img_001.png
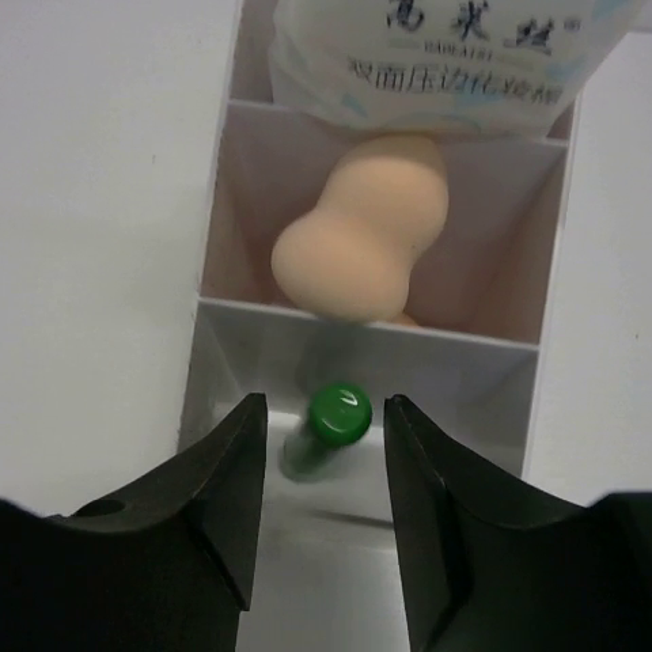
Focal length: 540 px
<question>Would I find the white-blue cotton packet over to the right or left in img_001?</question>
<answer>right</answer>
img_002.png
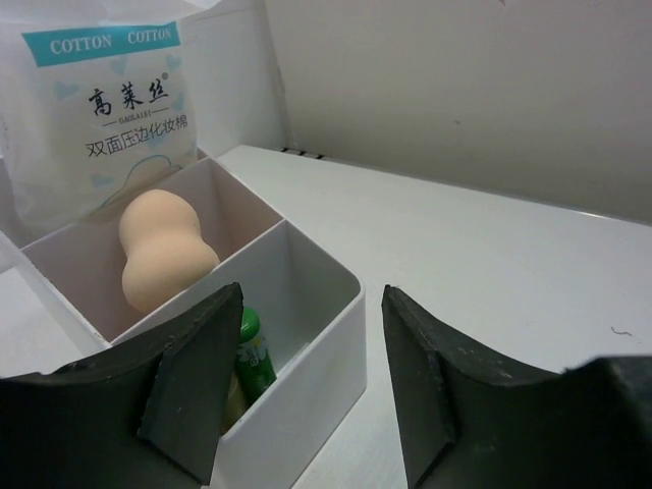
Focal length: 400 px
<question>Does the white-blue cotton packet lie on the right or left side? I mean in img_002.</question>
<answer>left</answer>
